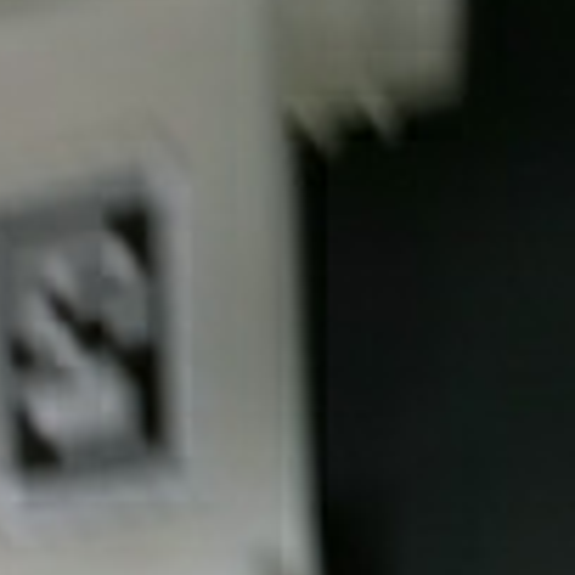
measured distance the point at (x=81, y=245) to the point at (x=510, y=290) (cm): 8.5
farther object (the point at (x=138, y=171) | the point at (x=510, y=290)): point at (x=510, y=290)
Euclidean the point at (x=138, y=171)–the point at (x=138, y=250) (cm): 0.5
